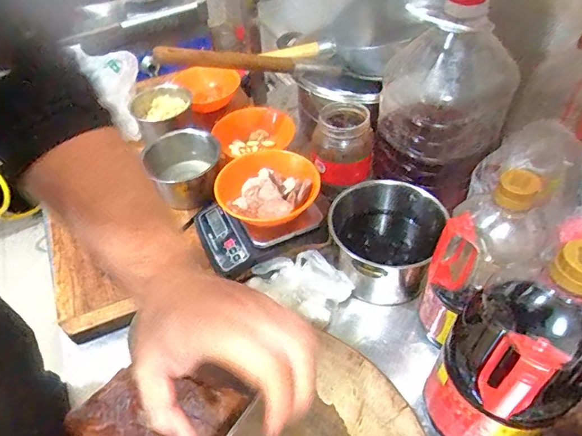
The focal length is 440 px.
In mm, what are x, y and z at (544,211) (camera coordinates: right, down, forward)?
(300, -8, 547)

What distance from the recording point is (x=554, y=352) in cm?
34.4

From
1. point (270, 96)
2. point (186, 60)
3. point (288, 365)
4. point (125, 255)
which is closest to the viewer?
point (288, 365)

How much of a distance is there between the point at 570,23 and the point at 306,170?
1.875 feet

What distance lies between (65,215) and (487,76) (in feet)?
1.647

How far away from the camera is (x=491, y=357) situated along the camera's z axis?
389mm

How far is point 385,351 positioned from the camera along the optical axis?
0.586 m

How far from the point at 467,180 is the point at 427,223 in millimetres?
99

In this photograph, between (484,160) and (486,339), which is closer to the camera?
(486,339)

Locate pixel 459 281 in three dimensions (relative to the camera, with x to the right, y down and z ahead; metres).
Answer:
(0.195, 0.074, 0.526)

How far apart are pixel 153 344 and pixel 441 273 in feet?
1.182

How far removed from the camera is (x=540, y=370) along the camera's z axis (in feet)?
1.127

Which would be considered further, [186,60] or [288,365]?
[186,60]

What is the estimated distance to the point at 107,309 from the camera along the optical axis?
23.58 inches

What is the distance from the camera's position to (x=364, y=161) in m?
0.704

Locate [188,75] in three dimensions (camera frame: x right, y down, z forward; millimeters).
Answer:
(-240, -334, 1006)

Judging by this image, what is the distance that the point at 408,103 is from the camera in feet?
2.074

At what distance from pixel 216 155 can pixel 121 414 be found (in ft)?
1.628

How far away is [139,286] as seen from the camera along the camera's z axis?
1.068 feet

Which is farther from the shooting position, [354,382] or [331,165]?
[331,165]

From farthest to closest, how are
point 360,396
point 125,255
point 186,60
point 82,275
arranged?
point 186,60, point 82,275, point 360,396, point 125,255

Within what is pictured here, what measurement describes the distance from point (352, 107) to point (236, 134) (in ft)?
0.774

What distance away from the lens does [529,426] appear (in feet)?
1.311
